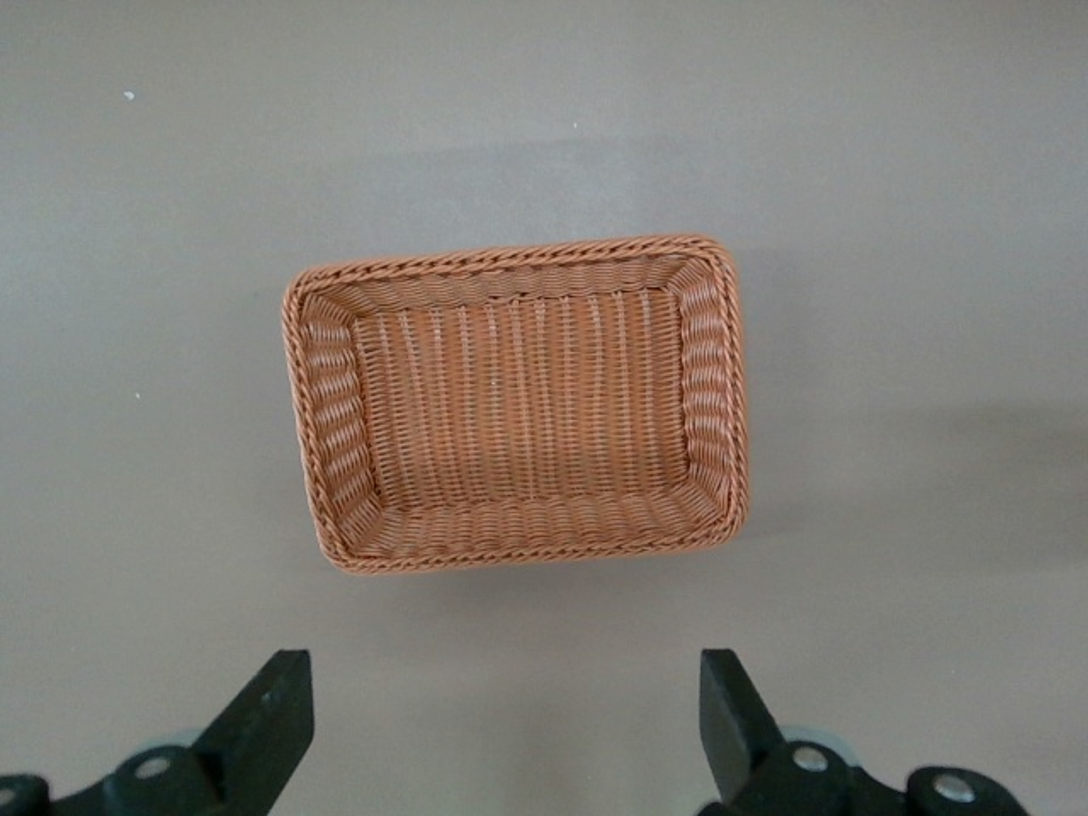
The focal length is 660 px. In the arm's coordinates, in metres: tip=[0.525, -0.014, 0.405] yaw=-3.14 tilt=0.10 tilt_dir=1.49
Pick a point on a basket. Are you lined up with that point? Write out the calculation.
Basket: pixel (519, 403)
Spot straight below the gripper: (541, 401)
Offset right in the image ≈ -0.018 m
Offset up in the image ≈ -0.001 m
Image right, in the arm's axes = (cos(yaw), sin(yaw)) = (cos(-3.14), sin(-3.14)) = (-1.000, -0.002)
Image up, in the arm's axes = (-sin(yaw), cos(yaw)) = (0.002, -1.000)
Move = offset right * image right + offset up * image up = -0.018 * (-1.000, -0.002) + (-0.001) * (0.002, -1.000) = (0.018, 0.001) m
Goal = tip + move = (0.525, -0.014) + (0.018, 0.001) = (0.543, -0.013) m
Distance to move = sqrt(0.018^2 + 0.001^2) = 0.018 m
Lined up (within 0.02 m)? 0.018 < 0.02, so yes
